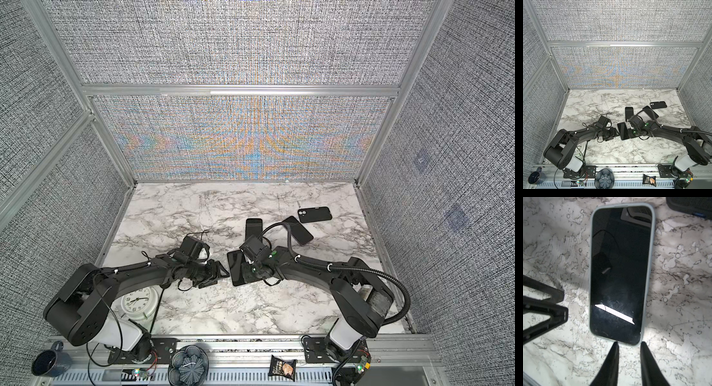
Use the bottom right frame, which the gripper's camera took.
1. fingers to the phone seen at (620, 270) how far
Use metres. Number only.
0.077
